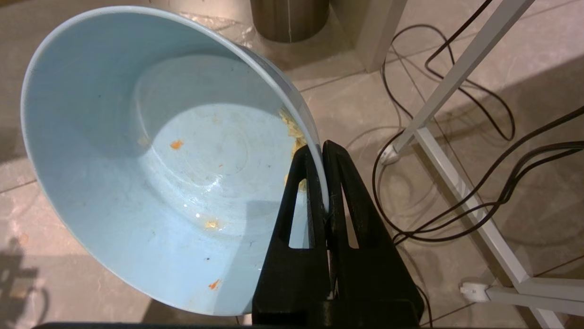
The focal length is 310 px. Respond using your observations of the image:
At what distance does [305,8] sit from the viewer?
760mm

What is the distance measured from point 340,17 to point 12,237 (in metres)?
0.976

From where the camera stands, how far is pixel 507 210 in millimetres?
700

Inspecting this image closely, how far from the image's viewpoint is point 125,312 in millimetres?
638

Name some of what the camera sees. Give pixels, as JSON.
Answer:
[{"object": "bowl", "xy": [148, 149]}]

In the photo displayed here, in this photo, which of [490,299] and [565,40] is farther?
[565,40]

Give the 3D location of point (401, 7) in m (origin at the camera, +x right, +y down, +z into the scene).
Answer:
(0.226, -0.324, 0.622)

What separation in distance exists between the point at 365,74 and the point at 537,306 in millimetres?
608

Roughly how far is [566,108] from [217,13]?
995mm

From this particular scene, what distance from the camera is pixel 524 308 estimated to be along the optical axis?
0.638 meters

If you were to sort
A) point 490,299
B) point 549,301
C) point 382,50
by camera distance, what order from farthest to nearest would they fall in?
1. point 382,50
2. point 490,299
3. point 549,301

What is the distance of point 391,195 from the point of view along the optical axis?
0.699m

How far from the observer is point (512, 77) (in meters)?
0.797

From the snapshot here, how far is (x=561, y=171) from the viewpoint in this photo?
2.399 ft

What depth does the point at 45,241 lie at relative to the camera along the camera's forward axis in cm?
69.6

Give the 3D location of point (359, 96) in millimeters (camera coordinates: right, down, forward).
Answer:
(176, -177, 790)

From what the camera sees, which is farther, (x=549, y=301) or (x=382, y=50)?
(x=382, y=50)

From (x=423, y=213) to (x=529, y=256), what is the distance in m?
0.255
